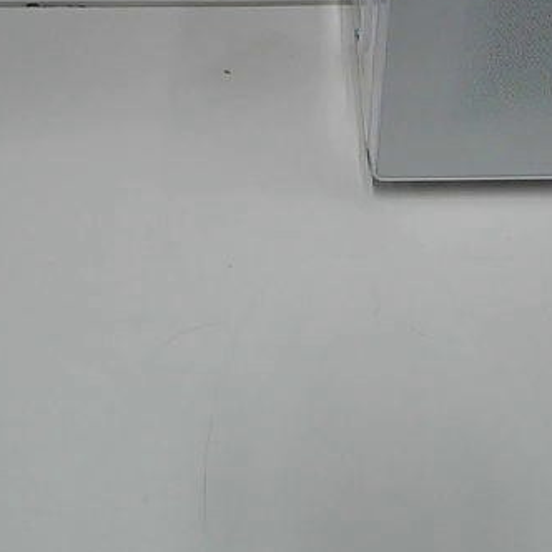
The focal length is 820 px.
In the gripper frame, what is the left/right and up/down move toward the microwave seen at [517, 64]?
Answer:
right by 13.1 cm, then up by 3.7 cm
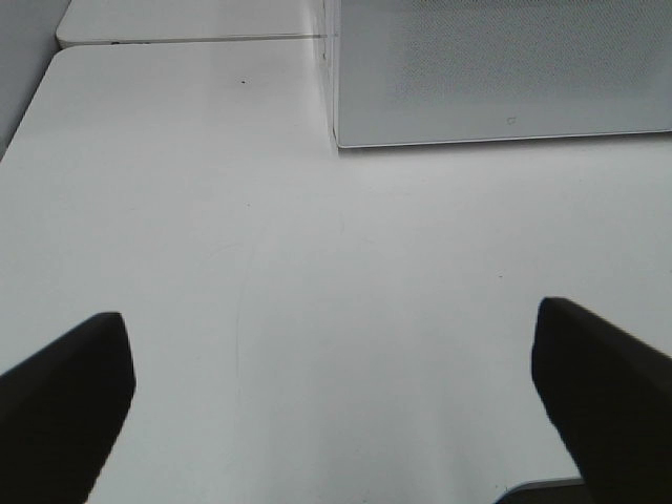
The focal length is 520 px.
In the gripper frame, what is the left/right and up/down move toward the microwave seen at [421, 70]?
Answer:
right by 8.4 cm, then up by 3.9 cm
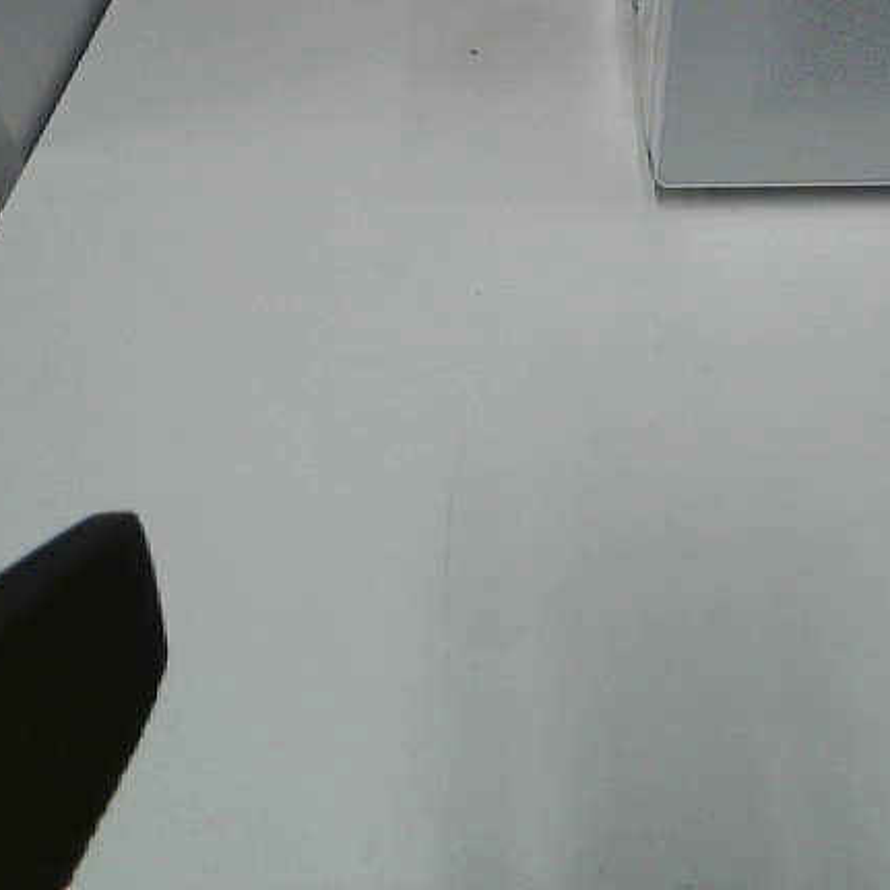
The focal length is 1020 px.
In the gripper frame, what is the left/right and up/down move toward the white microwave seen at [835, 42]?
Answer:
right by 13.1 cm, then up by 3.7 cm
